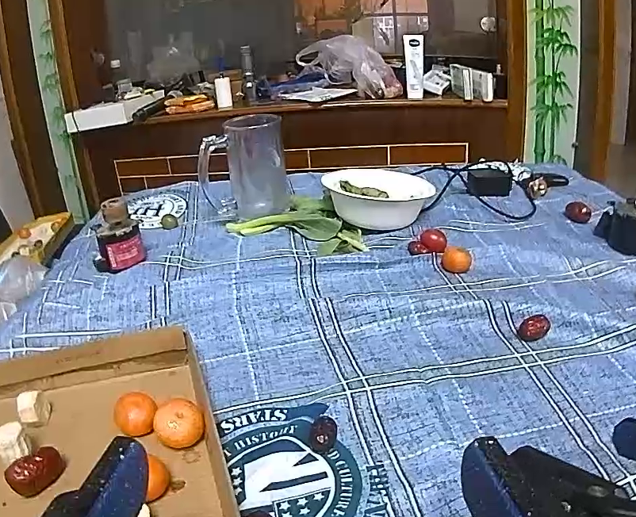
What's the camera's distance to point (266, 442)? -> Roughly 0.321 metres.
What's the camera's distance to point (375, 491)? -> Roughly 0.276 metres.
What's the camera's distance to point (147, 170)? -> Roughly 1.300 metres.
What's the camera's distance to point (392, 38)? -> Roughly 1.218 metres.
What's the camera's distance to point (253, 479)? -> Roughly 0.291 metres.
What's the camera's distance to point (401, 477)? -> Roughly 0.286 metres.
